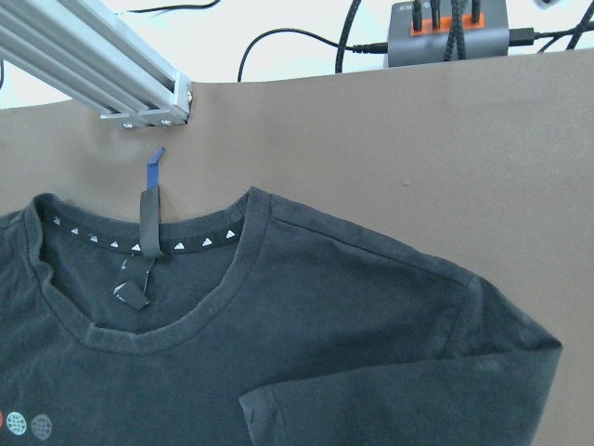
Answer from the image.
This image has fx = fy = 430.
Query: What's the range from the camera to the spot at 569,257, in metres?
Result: 0.235 metres.
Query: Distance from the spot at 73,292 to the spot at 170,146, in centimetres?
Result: 13.2 centimetres.
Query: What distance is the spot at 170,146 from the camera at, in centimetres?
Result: 32.2 centimetres.
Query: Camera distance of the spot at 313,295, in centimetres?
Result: 26.9 centimetres.
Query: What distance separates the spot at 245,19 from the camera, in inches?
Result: 17.7 inches.
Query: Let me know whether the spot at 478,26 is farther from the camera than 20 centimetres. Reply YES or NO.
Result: YES.
